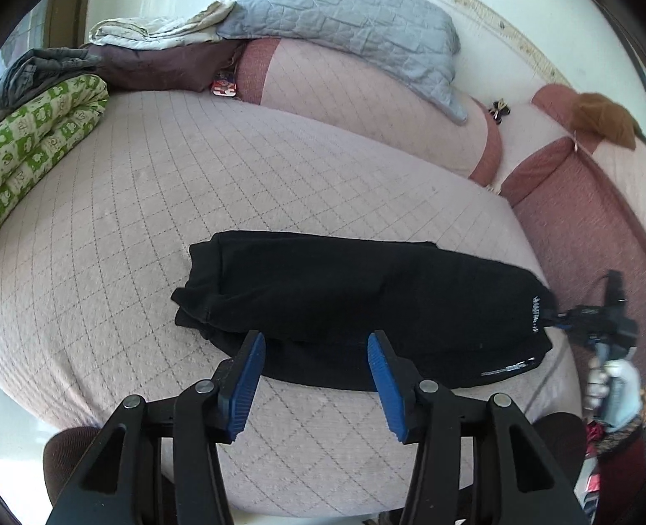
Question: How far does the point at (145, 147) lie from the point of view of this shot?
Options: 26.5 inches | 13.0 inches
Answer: 13.0 inches

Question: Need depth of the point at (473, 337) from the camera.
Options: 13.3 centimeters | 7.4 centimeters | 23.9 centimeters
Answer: 23.9 centimeters

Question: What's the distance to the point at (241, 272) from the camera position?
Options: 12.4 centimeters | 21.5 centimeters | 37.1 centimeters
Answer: 21.5 centimeters

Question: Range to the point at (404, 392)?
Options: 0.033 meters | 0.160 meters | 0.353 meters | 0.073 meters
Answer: 0.073 meters

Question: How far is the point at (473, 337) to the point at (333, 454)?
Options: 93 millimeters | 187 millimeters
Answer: 187 millimeters

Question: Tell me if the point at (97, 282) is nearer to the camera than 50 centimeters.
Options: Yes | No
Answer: Yes

